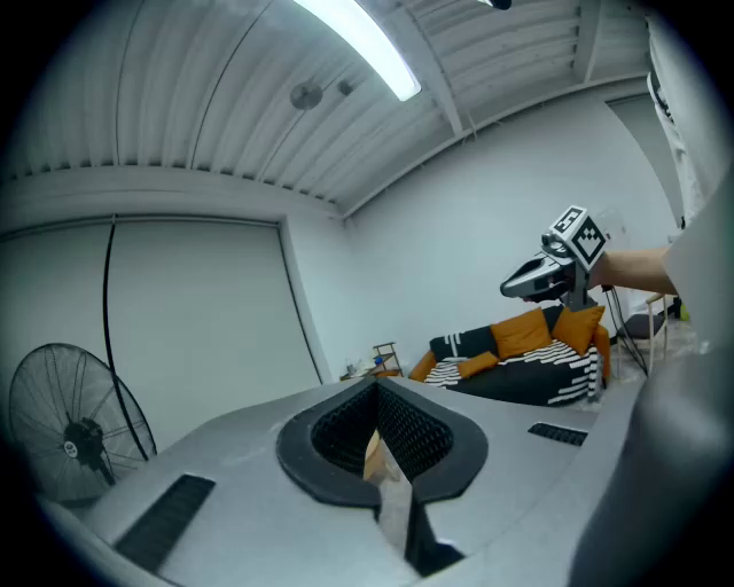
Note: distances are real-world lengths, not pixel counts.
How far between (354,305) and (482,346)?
1540 mm

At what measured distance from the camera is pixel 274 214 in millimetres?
1724

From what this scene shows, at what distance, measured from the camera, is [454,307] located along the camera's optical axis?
184.6 cm

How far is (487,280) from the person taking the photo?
63.60 inches

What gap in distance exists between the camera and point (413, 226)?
201.5cm

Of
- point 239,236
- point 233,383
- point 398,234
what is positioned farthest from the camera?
point 398,234

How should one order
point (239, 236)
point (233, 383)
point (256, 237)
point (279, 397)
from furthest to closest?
point (256, 237) → point (239, 236) → point (279, 397) → point (233, 383)

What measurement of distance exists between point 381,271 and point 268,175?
1781 millimetres

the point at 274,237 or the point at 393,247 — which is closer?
the point at 274,237

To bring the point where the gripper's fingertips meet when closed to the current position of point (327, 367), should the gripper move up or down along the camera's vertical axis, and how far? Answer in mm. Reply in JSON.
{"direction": "down", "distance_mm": 705}

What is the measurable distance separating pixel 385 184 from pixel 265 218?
150.9cm

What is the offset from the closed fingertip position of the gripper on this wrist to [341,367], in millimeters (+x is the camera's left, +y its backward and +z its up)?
(315, -1613, -737)

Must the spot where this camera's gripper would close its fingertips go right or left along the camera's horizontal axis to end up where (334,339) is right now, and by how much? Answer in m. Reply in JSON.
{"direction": "left", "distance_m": 0.390}

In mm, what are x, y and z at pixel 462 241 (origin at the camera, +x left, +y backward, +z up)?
(-1006, -1717, 560)

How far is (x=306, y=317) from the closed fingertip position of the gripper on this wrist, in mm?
1756

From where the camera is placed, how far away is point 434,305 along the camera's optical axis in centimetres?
198.2

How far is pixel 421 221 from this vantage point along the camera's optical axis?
1.95 m

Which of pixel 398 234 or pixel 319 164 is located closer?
pixel 319 164

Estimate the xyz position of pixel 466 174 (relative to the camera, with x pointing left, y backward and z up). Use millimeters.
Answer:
(-1068, -1566, 1317)

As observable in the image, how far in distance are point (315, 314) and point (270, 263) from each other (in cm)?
75.4

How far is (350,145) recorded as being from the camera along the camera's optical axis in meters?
1.49

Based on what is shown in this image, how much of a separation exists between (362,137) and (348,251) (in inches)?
56.95

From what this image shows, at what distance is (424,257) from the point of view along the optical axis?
78.14 inches

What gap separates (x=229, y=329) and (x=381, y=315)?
5.879 feet

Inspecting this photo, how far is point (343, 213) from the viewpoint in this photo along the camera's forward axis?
238.4cm

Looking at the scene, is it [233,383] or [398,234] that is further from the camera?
[398,234]

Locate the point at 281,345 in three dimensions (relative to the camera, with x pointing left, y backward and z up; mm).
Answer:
(862, -1536, -518)
